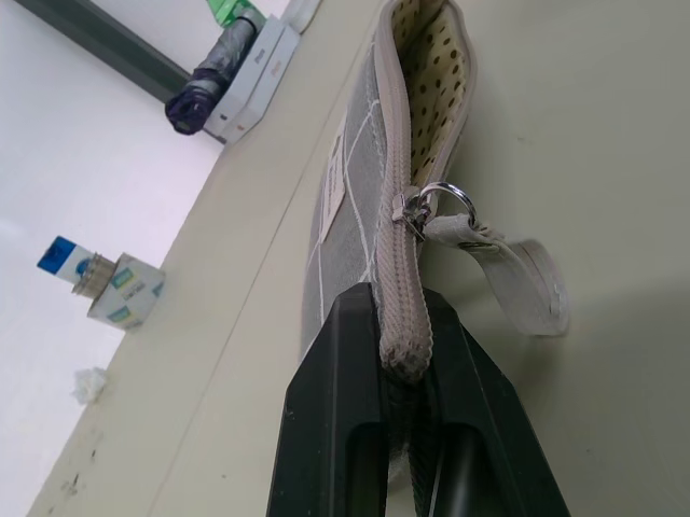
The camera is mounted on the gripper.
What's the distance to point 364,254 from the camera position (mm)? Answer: 110 mm
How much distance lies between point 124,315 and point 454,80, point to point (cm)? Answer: 49.7 cm
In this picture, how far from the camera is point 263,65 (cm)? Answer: 57.6 cm
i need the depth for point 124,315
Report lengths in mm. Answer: 509 mm
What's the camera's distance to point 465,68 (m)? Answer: 0.127 m
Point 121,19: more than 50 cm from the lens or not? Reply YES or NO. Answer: YES
